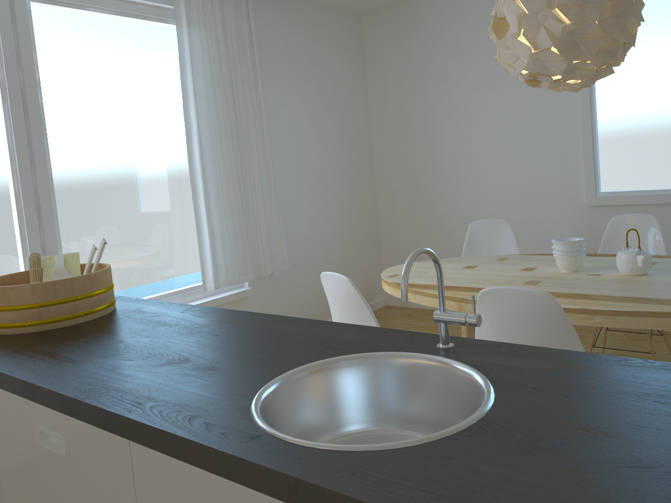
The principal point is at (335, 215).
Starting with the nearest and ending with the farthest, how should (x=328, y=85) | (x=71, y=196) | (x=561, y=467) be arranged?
(x=561, y=467)
(x=71, y=196)
(x=328, y=85)

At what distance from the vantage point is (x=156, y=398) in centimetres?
104

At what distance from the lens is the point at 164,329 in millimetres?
1539

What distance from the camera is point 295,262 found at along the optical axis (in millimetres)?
4559

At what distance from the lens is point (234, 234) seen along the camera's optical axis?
12.9ft

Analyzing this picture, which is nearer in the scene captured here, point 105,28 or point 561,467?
point 561,467

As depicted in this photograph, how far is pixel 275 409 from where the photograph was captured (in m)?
1.04

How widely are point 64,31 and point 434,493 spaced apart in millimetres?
3352

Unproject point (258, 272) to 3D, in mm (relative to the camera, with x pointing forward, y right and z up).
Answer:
(4124, -547, -407)

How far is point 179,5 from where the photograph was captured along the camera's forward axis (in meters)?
3.71

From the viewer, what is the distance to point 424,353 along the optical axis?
3.73 ft

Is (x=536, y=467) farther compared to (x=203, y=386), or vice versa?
(x=203, y=386)

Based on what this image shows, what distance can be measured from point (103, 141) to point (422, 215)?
2800 millimetres

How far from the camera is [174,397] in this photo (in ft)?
3.41

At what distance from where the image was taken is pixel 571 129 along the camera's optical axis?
429cm

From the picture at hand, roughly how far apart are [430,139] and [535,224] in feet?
3.79

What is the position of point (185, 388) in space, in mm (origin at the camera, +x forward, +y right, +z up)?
(1078, -280, -323)

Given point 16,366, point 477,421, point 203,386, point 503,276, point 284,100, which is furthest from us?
point 284,100

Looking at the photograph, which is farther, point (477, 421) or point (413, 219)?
point (413, 219)

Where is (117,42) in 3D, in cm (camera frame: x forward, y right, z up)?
(351, -132, 104)

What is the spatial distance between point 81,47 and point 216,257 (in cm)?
151

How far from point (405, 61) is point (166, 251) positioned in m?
2.69

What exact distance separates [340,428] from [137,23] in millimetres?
3211
